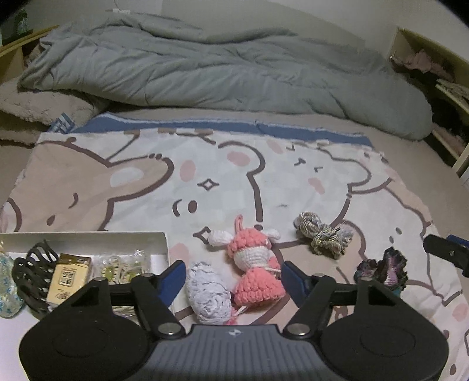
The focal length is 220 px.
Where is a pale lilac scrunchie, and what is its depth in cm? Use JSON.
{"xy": [208, 296], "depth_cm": 21.1}
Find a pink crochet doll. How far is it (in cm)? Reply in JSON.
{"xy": [255, 264], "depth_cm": 26.1}
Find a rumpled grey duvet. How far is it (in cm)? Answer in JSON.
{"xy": [205, 67], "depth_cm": 55.3}
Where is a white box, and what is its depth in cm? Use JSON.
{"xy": [88, 239], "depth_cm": 23.7}
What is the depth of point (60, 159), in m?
0.34
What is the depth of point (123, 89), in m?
0.46
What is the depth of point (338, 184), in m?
0.44
